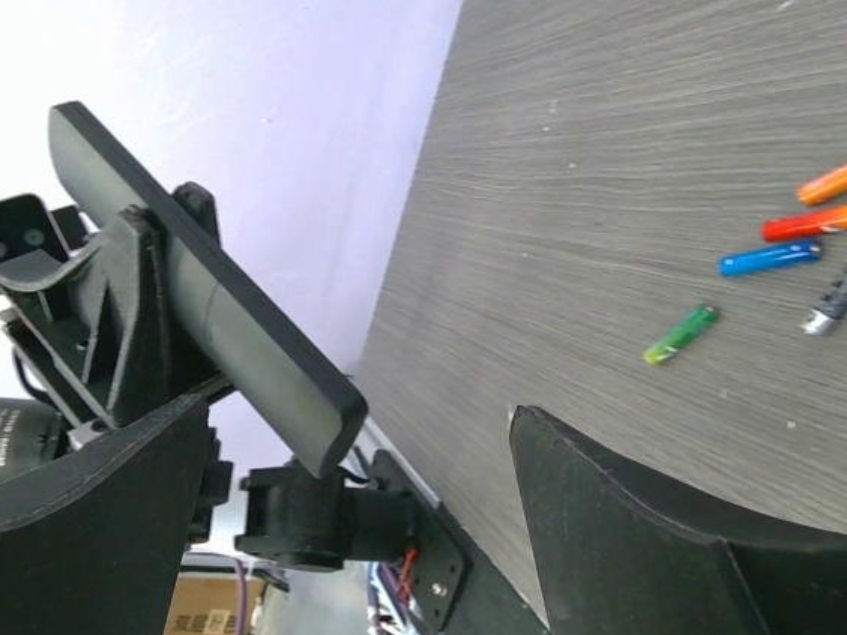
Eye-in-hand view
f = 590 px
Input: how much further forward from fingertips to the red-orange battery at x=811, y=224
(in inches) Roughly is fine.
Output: The approach-axis offset between the TCP and the red-orange battery at x=811, y=224 is 5 inches.
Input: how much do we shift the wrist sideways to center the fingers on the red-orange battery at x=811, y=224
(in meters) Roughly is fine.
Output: With respect to the gripper tips, the lateral displacement of the red-orange battery at x=811, y=224 is 0.19 meters right.
